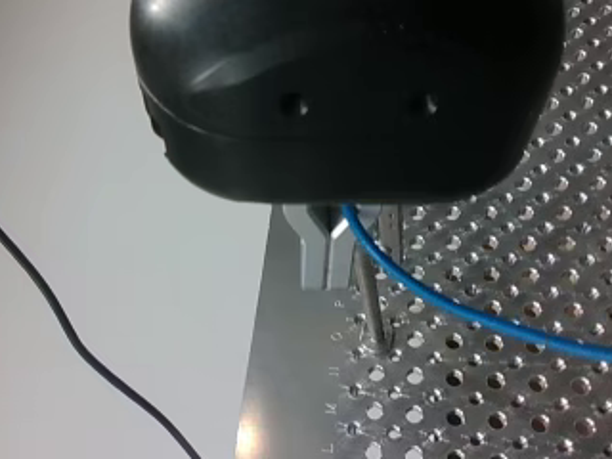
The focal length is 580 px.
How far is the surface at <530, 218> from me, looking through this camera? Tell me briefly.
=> Looks like 34.1 cm.
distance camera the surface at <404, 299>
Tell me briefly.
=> I'd say 32.9 cm.
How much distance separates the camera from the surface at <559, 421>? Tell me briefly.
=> The depth is 28.6 cm.
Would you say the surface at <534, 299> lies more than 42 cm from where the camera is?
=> No.
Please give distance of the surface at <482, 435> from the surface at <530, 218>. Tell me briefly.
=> Around 12.7 cm.
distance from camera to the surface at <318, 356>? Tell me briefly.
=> The surface at <318, 356> sits about 32.2 cm away.
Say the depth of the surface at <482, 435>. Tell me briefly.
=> The camera is 28.9 cm from the surface at <482, 435>.
